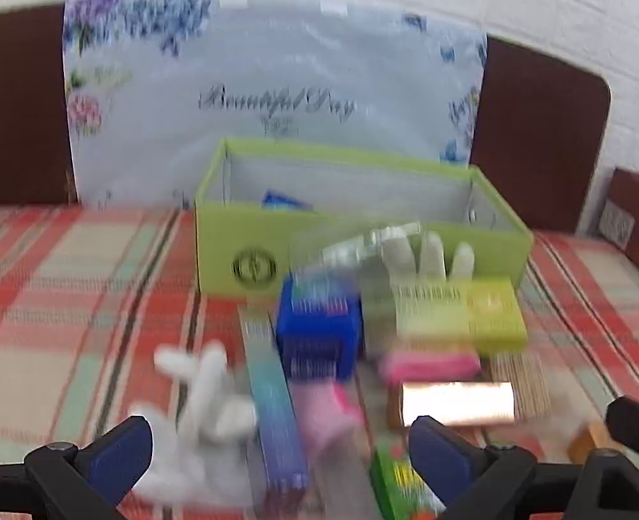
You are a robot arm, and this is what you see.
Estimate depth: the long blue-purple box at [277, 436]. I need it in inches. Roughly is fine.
9 in
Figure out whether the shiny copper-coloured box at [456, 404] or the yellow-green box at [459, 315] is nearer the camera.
the shiny copper-coloured box
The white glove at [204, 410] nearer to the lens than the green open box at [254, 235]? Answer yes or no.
yes
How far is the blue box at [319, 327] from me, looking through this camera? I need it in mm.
294 mm
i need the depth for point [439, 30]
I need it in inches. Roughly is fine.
19 in
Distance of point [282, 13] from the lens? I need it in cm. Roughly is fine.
46 cm
